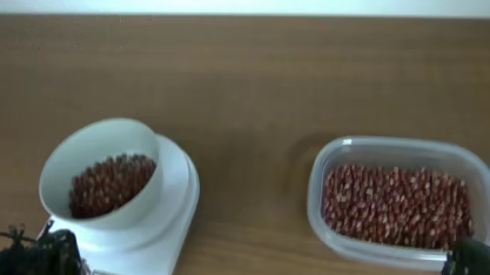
Q: How far are you from the tub at x=402, y=205? Measure from the fingertips. Tell me briefly.
A: 30.5 centimetres.
Q: Do you know how far the fingertips are from the scale at x=160, y=243? Tell me briefly.
A: The scale at x=160, y=243 is 32.0 centimetres away.
